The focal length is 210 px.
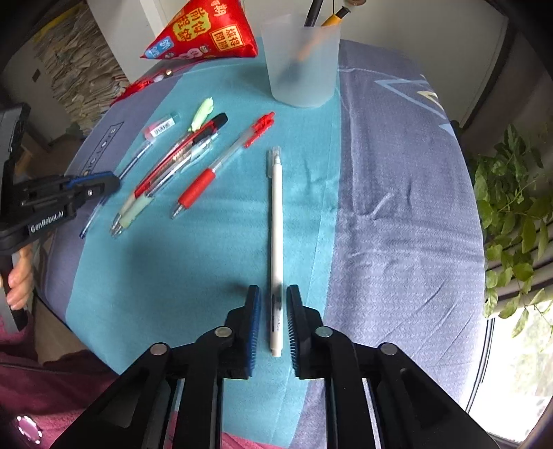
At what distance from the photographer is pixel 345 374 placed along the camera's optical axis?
0.056m

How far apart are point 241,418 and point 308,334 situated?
93mm

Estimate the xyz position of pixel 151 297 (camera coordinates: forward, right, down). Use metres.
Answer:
(0.139, -0.094, 0.047)

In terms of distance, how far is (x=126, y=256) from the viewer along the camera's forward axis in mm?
154

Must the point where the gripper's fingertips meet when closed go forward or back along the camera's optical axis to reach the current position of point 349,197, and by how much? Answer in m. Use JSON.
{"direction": "forward", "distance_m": 0.021}

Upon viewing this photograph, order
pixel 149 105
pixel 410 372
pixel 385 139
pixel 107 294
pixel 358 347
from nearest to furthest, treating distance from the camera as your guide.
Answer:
pixel 410 372 < pixel 358 347 < pixel 107 294 < pixel 385 139 < pixel 149 105

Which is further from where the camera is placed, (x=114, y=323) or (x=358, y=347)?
(x=114, y=323)

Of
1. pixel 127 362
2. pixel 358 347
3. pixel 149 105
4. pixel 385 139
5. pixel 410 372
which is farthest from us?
pixel 149 105

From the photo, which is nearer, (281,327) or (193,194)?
(281,327)

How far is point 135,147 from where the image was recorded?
0.676 feet

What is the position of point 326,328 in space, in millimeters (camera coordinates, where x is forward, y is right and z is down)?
(82, 22, 39)

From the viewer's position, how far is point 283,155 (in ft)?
0.561

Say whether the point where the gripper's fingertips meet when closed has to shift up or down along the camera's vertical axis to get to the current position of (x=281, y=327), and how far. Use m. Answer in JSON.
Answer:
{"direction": "down", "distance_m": 0.020}

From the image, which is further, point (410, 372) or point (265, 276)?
point (265, 276)

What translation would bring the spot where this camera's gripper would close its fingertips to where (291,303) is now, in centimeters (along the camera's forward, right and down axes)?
(-2.6, 0.8, -0.2)

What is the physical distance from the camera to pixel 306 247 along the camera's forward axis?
14.0 cm

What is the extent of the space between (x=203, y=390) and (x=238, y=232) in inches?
4.42

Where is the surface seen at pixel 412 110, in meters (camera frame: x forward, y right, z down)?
(0.184, 0.168, -0.153)

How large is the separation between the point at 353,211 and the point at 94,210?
0.266 meters

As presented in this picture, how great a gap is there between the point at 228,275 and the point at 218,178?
8.3 centimetres

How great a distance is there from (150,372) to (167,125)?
0.251 metres

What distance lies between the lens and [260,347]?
0.121 m

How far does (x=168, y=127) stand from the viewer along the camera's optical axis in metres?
0.209

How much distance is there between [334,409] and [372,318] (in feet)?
0.289

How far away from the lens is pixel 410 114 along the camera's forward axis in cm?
18.2

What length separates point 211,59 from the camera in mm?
277

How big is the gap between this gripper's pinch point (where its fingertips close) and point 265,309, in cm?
1.2
